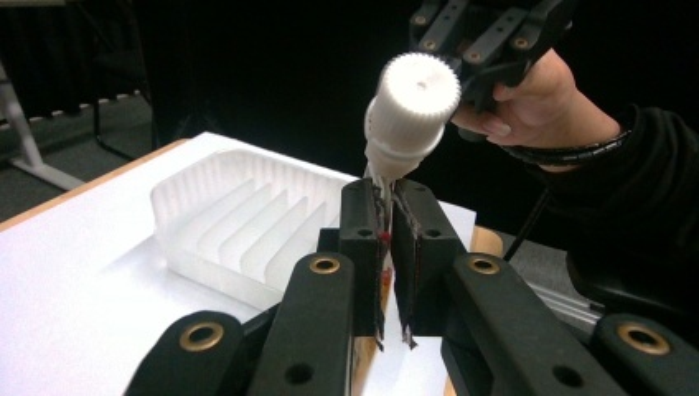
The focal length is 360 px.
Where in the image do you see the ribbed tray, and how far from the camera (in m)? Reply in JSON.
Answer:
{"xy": [239, 223], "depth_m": 0.367}

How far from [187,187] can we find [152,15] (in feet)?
3.853

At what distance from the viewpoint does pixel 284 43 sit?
1.103m

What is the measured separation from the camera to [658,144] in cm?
28.5

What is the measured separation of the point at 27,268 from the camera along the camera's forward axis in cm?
36.0

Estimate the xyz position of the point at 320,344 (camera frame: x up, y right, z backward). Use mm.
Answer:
(-21, -4, -51)

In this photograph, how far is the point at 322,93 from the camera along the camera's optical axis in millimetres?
1127

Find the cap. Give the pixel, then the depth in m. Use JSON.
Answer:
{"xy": [417, 94], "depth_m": 0.076}

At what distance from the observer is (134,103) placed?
226.3 cm

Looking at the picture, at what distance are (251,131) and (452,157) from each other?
2.463 feet

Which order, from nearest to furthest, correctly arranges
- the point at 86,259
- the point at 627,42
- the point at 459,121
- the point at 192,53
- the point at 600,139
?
the point at 459,121, the point at 600,139, the point at 86,259, the point at 627,42, the point at 192,53

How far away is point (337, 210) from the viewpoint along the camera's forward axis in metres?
0.414

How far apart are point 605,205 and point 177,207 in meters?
0.420

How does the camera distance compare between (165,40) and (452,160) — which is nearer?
(452,160)

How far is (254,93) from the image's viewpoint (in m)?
1.248

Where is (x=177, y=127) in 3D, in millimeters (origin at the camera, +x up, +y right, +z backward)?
(300, -733, -1516)

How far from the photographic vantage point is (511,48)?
0.158m

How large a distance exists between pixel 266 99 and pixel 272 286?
40.92 inches

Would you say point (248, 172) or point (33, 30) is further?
point (33, 30)
